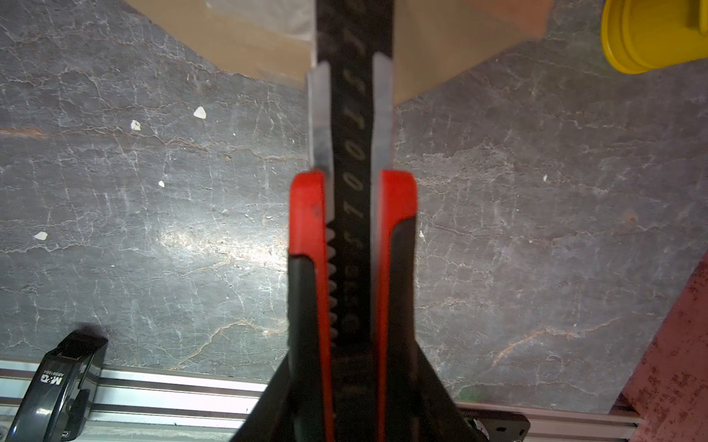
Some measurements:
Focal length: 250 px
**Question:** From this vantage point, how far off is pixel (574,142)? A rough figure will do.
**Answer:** Approximately 25 cm.

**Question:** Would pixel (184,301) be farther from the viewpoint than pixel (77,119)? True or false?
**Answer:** True.

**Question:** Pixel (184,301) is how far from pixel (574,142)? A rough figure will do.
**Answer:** Approximately 41 cm.

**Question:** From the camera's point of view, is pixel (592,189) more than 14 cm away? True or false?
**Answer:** True.

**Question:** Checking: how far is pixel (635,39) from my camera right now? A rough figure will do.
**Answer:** Approximately 21 cm.

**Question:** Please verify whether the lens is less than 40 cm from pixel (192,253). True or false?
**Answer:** True.

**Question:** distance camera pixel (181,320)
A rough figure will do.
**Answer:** Approximately 23 cm.

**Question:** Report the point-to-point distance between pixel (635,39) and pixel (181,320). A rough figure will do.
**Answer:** Approximately 46 cm.

